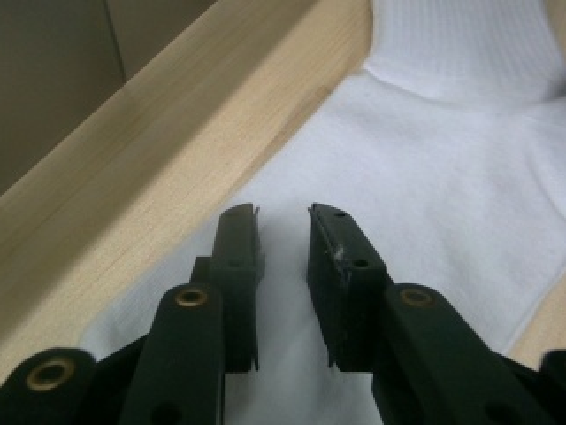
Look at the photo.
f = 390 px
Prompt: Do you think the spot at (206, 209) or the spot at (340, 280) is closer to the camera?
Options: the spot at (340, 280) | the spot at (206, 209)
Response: the spot at (340, 280)

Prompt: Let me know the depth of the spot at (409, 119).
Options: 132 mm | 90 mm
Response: 132 mm

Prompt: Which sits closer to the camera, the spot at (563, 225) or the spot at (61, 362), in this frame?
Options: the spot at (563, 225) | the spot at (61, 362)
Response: the spot at (61, 362)

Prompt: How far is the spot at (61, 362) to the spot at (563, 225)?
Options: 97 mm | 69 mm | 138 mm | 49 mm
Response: 138 mm

